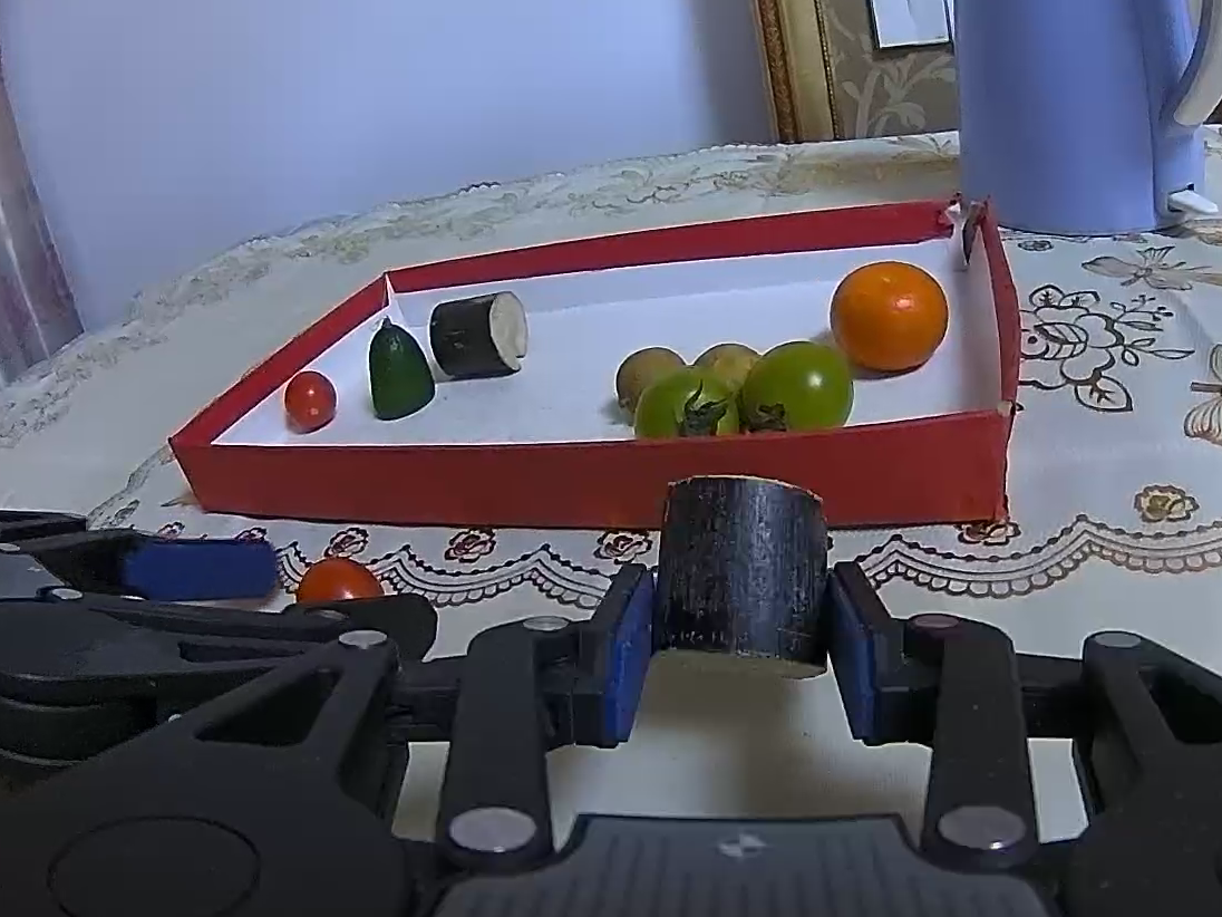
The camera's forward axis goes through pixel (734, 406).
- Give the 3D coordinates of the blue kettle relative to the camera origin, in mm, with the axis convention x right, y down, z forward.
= (177, -151, 380)
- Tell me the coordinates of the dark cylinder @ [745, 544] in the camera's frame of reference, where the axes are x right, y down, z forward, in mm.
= (1, 25, 128)
